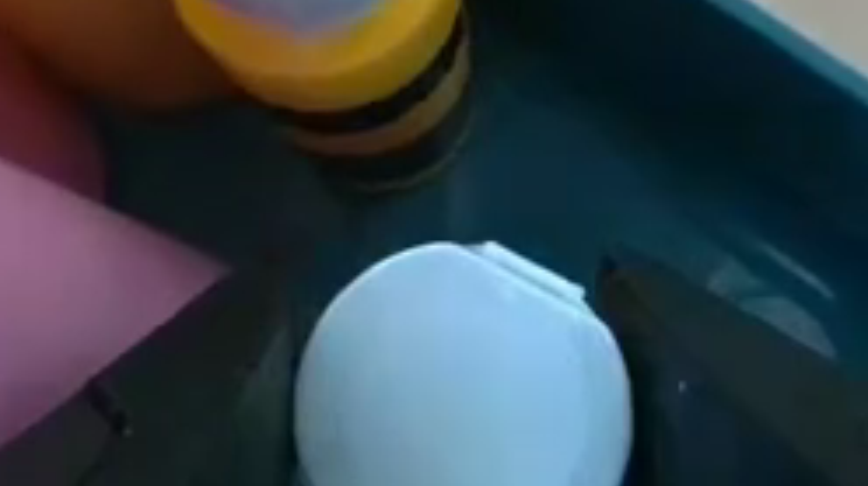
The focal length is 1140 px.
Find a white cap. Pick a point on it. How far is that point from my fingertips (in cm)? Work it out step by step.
Where the fingertips would meet: at (455, 322), depth ≈ 11.0 cm
White cap: at (463, 382), depth ≈ 8.8 cm
Ahead = object depth − fingertip depth = 8.8 − 11.0 = -2.2 cm
Right of the fingertips ≈ -0.1 cm
Down from the fingertips ≈ 0.1 cm
Distance = √(ahead² + right² + down²) = √((-2.2)² + (-0.1)² + 0.1²) = 2.2 cm
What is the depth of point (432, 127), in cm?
16.1
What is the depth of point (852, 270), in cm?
17.4
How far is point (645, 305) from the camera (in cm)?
9.1
